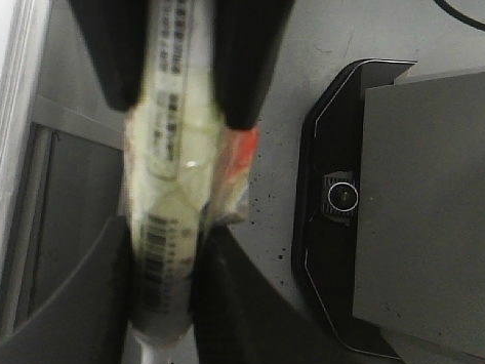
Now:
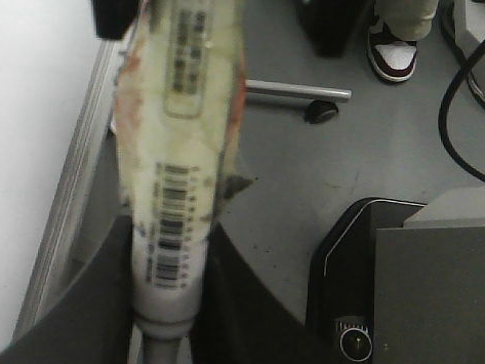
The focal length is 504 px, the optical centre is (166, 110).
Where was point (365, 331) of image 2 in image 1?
[352, 184]
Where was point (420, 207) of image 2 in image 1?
[411, 65]
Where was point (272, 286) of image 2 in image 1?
[265, 151]
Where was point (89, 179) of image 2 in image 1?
[38, 45]
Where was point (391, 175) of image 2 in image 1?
[385, 36]
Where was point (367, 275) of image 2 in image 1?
[356, 133]
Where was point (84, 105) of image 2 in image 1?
out of view
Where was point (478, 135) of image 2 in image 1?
out of view
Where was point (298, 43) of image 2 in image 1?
out of view
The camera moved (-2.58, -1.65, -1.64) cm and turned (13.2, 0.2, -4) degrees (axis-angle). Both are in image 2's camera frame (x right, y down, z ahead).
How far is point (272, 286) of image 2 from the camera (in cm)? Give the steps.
Same point in image 1: (265, 151)
Lens distortion: small
Corrected for the turn = (265, 151) rotated by (-13.2, -0.2, 4) degrees = (261, 279)
Shift in x = 261 - 272 = -11 px
Pixels from centre = 261 - 166 = 95 px
Depth = (focal length * move right - pixels from centre * move ahead) / shift = (504 * (-2.58) - 95 * (-1.64)) / (-11) = (-1300.32 - (-155.8)) / (-11) = -1144.52 / (-11) = 104.0 cm
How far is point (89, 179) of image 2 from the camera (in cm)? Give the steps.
Same point in image 1: (38, 45)
Lens distortion: small
Corrected for the turn = (38, 45) rotated by (-13.2, -0.2, 4) degrees = (38, 153)
Shift in x = 38 - 89 = -51 px
Pixels from centre = 38 - 166 = -128 px
Depth = (focal length * move right - pixels from centre * move ahead) / shift = (504 * (-2.58) - (-128) * (-1.64)) / (-51) = (-1300.32 - 209.92) / (-51) = -1510.24 / (-51) = 29.6 cm
